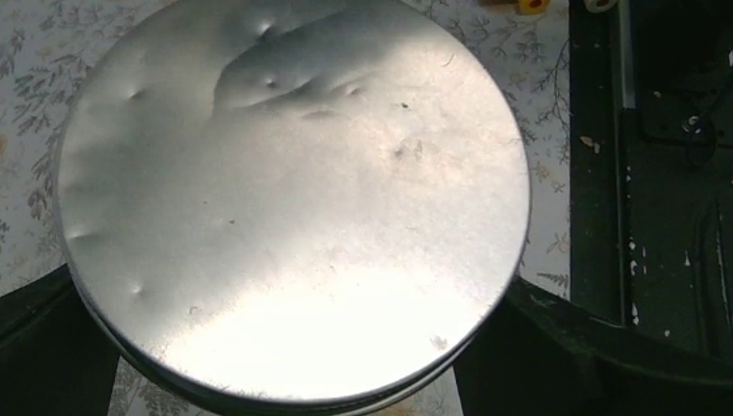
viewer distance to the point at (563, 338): 88 mm
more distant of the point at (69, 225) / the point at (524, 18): the point at (524, 18)
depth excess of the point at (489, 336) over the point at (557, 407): 27 mm
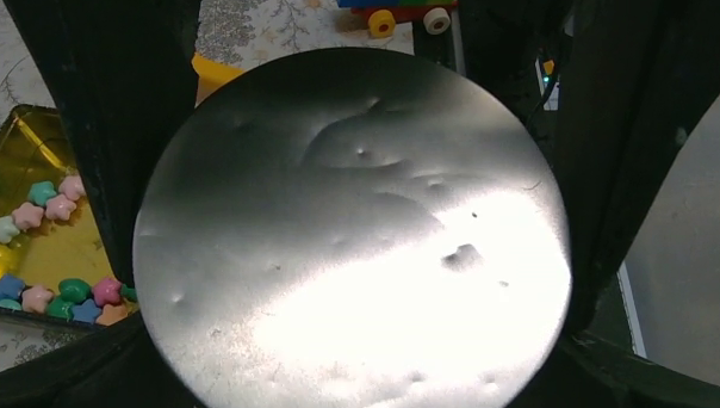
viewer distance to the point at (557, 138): 113 mm
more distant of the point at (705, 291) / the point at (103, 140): the point at (705, 291)
